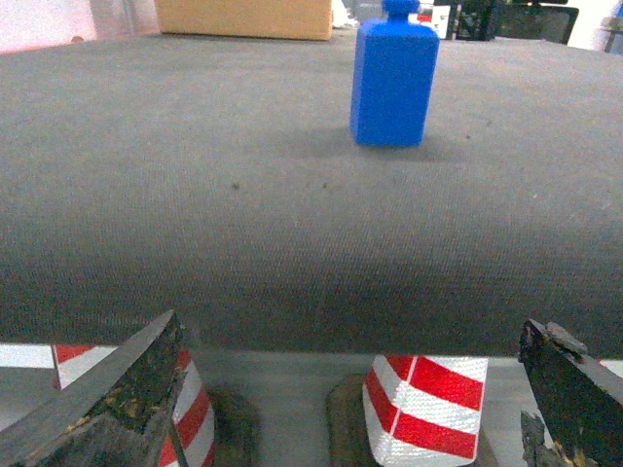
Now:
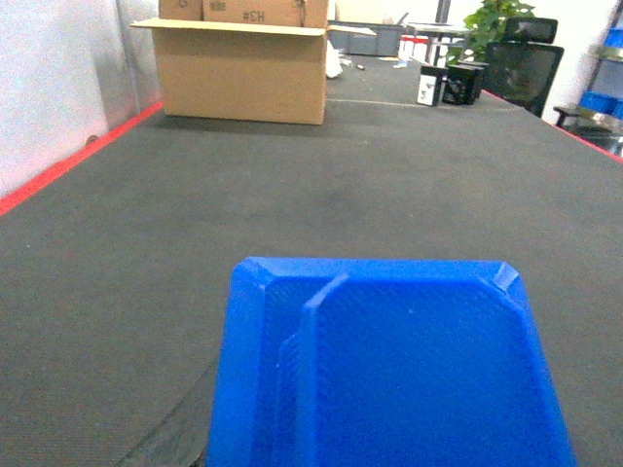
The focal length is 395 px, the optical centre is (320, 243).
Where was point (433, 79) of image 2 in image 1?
[447, 9]
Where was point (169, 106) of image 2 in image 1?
[165, 21]
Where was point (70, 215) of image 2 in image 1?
[42, 63]
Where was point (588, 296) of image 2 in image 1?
out of view
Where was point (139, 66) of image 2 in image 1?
out of view
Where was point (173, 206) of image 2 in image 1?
[162, 64]
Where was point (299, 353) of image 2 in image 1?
on the gripper
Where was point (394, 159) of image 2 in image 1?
hidden
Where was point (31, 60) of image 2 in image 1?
out of view
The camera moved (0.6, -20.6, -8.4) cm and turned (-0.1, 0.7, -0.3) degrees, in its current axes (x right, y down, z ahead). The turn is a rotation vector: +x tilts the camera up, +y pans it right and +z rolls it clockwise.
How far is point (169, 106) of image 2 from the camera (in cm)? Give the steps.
In image 1: (165, 21)
Lens distortion: small
Corrected for the turn = (165, 21) rotated by (0.1, -0.7, 0.3) degrees = (160, 18)
Disparity in y = 18 − 106 = -88 px
Pixels from centre = 18 − 243 = -225 px
Depth = (focal length × move down − pixels from centre × move ahead) / disparity = (395 × (-20.6) − (-225) × (-8.4)) / (-88) = (-8137 − 1890) / (-88) = -10027 / (-88) = 113.9 cm
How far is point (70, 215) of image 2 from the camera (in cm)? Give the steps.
In image 1: (42, 63)
Lens distortion: small
Corrected for the turn = (42, 63) rotated by (0.1, -0.7, 0.3) degrees = (35, 59)
Disparity in y = 59 − 215 = -156 px
Pixels from centre = 59 − 243 = -184 px
Depth = (focal length × move down − pixels from centre × move ahead) / disparity = (395 × (-20.6) − (-184) × (-8.4)) / (-156) = (-8137 − 1545.6) / (-156) = -9682.6 / (-156) = 62.1 cm
